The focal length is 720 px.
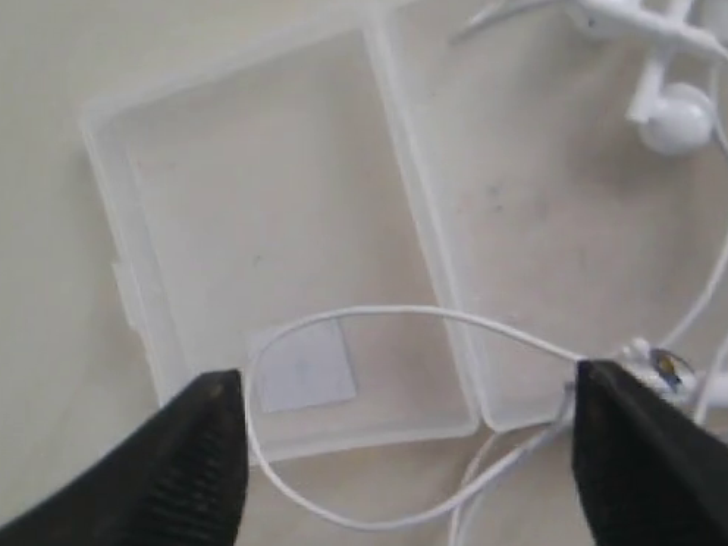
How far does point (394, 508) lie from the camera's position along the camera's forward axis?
0.208m

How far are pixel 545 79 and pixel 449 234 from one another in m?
0.046

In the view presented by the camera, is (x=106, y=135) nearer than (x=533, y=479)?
No

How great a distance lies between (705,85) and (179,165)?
143mm

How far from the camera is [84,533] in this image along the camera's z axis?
76 mm

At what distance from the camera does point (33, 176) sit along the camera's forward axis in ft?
0.770

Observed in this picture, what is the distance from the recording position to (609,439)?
10.1cm

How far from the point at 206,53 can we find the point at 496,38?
8.4cm

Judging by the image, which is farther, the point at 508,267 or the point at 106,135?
the point at 106,135

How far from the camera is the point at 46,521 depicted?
78mm

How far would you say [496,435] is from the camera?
193 millimetres

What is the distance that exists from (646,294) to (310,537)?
0.393ft

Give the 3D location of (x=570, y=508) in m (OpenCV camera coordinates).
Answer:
(0.053, 0.060, 0.189)

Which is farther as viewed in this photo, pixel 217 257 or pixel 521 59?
pixel 217 257

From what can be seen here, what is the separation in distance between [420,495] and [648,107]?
0.118 m

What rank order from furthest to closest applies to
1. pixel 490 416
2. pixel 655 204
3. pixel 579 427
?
pixel 490 416 → pixel 655 204 → pixel 579 427

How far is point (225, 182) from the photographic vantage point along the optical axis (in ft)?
0.689

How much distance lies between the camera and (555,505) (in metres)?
0.190

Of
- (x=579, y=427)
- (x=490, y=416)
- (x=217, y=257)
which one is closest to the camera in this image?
(x=579, y=427)

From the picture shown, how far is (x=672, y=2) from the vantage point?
15.9 centimetres

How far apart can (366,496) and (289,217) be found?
0.268 feet

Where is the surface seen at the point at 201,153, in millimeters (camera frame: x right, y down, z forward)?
(-47, -35, 211)

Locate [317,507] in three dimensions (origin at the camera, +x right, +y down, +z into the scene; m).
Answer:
(-0.013, 0.068, 0.216)
